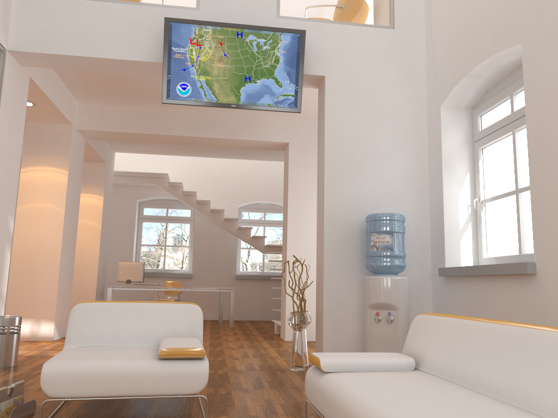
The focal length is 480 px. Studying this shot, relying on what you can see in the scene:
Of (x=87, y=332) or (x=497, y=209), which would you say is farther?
(x=497, y=209)

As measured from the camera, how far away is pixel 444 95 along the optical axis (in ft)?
15.8

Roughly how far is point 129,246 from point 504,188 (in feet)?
26.9

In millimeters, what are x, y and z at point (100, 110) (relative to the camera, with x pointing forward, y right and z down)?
(7165, -2646, -1466)

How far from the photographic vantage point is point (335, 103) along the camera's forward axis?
16.6 feet

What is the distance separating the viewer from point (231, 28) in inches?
187

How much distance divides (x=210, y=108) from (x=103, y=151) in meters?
2.69

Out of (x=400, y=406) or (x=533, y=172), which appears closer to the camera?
(x=400, y=406)

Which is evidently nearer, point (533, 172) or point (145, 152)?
point (533, 172)

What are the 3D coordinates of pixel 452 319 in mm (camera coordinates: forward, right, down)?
(2515, 900, 574)

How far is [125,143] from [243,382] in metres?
6.38

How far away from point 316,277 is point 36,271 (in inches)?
155

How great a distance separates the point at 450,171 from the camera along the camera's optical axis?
478cm

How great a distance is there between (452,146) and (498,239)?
1.02m

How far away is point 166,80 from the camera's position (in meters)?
4.72

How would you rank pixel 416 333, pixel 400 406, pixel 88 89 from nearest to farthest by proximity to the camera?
pixel 400 406
pixel 416 333
pixel 88 89

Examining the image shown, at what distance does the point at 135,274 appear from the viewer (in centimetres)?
886

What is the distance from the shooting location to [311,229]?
7.32 metres

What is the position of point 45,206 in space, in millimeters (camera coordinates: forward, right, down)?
(6665, -3220, -41)

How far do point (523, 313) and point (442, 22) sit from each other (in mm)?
3034

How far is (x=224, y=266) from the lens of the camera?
36.0 feet

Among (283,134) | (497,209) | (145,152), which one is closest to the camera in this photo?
(497,209)

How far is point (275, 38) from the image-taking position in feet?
15.8
